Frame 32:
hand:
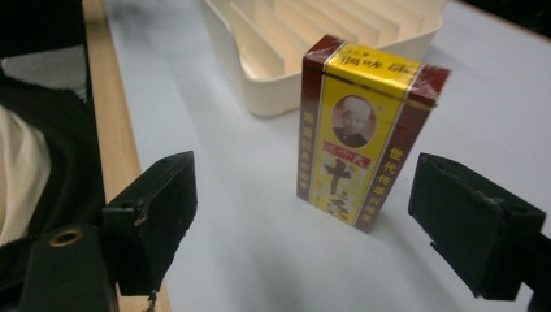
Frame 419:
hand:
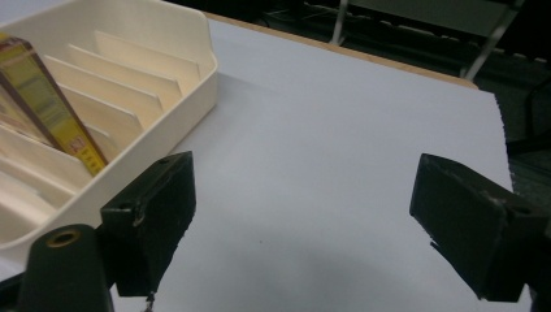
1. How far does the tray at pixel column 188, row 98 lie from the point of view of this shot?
0.243 meters
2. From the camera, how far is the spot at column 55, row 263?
0.053 meters
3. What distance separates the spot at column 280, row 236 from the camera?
0.219 meters
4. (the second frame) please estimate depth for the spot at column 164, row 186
0.073 meters
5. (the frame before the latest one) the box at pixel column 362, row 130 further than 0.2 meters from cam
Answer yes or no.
no
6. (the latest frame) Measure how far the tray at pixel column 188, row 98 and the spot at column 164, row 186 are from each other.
0.185 meters
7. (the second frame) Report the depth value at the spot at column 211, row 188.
0.244 meters
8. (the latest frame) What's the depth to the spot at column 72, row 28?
0.264 meters
